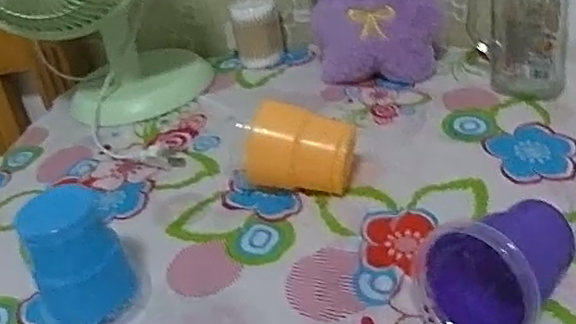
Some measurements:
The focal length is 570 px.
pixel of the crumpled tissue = Not in the image
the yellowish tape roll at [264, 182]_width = Not in frame
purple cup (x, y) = [493, 280]
